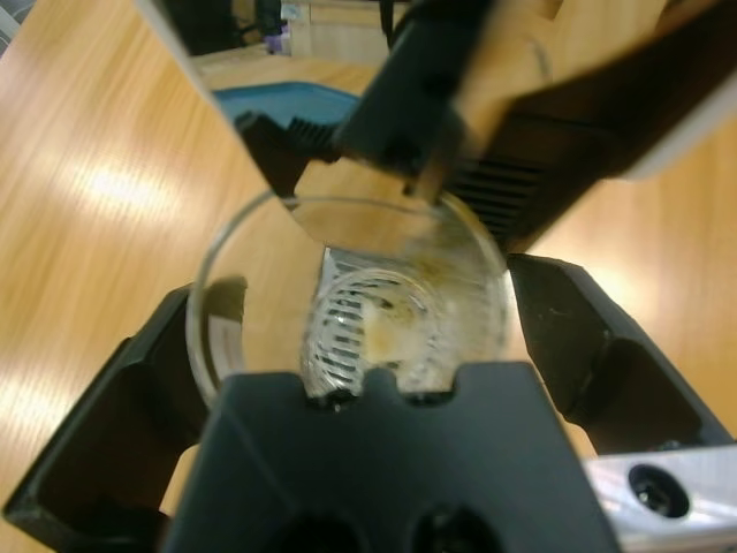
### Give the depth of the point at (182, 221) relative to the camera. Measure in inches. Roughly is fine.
8 in

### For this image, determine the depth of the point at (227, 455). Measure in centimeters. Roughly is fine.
5 cm

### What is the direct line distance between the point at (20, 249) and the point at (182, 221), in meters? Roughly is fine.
0.11 m

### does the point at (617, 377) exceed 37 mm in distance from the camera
Yes

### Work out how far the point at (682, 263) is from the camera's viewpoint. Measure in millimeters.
178 mm

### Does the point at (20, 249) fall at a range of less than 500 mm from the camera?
Yes

